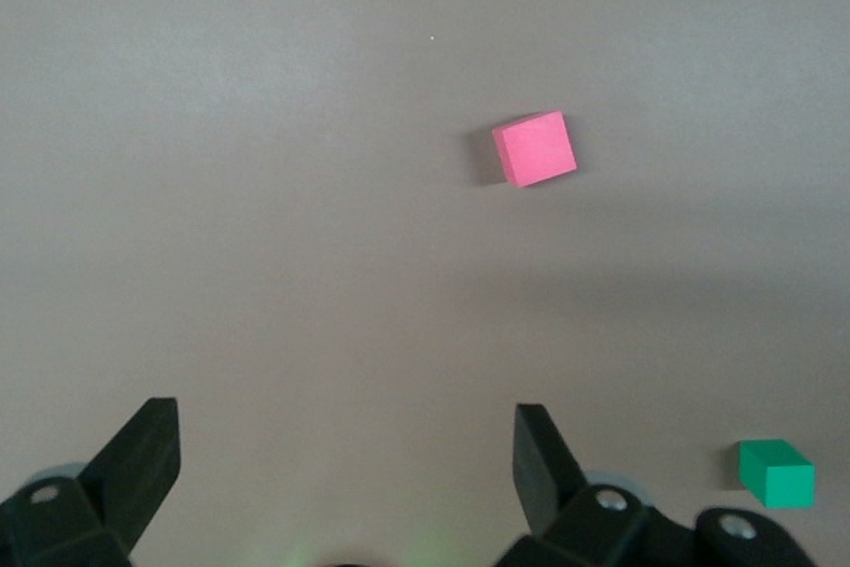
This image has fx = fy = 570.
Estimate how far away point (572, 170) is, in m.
0.550
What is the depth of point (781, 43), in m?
0.579
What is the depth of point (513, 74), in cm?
59.3
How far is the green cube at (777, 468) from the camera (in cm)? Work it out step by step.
Physical size ≈ 7.1 cm
Edges: (777, 439), (777, 507)
Size in the image = 507 - 439 = 68 px
Depth = focal length × physical size / size in the image = 570 × 7.1 / 68 = 59.5 cm
